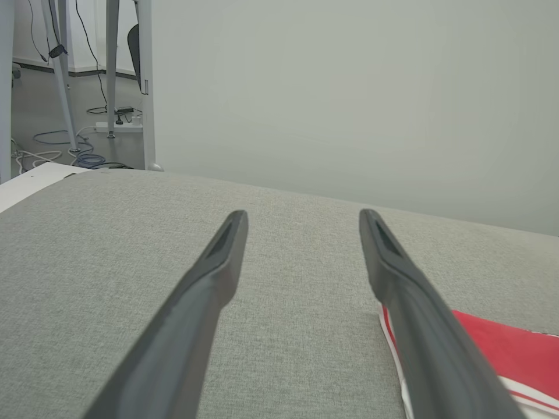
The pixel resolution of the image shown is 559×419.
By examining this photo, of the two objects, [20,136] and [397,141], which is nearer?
[397,141]

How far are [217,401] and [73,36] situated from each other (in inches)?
123.88

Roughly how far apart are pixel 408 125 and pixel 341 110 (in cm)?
16.1

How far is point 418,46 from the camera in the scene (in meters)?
0.563

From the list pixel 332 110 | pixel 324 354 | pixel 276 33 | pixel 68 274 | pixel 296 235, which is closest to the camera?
pixel 324 354

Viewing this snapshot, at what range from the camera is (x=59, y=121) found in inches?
64.69

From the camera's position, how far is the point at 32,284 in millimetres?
264

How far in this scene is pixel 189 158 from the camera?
761mm

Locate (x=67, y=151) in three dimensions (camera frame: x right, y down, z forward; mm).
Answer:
(-993, -272, 1336)

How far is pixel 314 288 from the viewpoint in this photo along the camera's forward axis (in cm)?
30.2

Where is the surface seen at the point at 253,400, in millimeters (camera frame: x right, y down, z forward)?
(-19, 139, 210)

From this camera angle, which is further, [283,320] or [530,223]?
[530,223]

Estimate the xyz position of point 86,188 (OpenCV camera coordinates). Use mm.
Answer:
(-286, -32, 427)

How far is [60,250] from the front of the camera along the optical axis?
305mm

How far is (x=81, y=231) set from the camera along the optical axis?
33.4cm

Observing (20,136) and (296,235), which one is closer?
(296,235)

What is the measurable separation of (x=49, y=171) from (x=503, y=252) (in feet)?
3.644

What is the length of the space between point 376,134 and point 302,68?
9.05 inches

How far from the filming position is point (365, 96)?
625 mm

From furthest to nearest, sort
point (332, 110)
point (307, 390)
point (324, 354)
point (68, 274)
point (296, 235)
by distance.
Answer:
point (332, 110) > point (296, 235) > point (68, 274) > point (324, 354) > point (307, 390)

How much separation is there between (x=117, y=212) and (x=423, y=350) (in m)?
0.397

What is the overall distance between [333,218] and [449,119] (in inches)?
16.64

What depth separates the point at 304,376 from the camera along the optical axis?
227 millimetres
